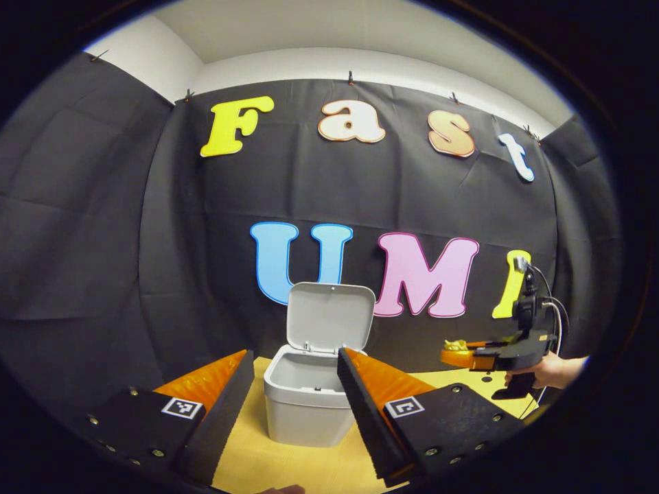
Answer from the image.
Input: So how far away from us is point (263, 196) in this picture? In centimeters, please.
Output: roughly 68.8 cm
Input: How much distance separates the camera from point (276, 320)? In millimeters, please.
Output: roughly 727 mm
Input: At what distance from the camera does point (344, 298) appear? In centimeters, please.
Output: roughly 47.0 cm
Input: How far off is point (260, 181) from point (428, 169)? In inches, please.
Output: roughly 22.8 in
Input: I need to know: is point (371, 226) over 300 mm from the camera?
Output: yes
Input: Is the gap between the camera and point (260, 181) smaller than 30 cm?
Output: no
